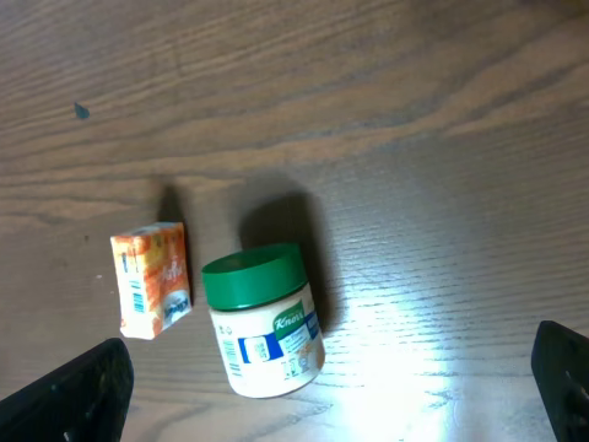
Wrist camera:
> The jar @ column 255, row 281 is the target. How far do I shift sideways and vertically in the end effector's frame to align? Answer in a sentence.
You'd move 3.9 cm to the left and 5.8 cm down.
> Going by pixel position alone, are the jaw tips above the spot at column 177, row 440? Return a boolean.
True.
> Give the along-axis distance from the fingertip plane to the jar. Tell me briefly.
12.3 cm or so.
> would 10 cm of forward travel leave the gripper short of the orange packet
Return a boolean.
True
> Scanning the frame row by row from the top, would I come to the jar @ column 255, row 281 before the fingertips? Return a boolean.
True.
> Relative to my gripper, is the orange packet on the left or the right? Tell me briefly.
Left, I think.
